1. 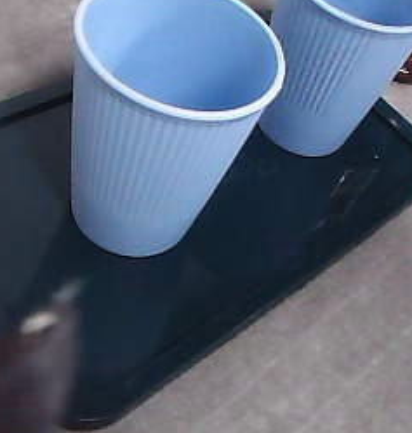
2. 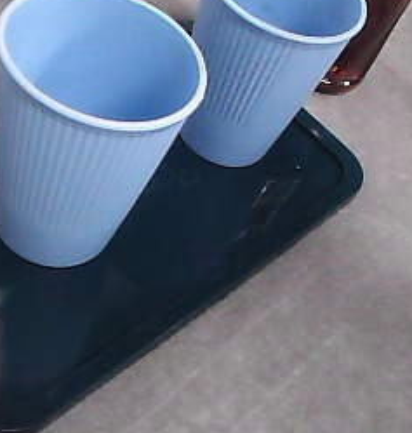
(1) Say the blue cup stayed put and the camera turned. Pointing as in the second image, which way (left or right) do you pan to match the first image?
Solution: Left
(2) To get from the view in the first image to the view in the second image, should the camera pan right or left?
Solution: Right
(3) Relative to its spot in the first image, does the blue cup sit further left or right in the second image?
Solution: Left
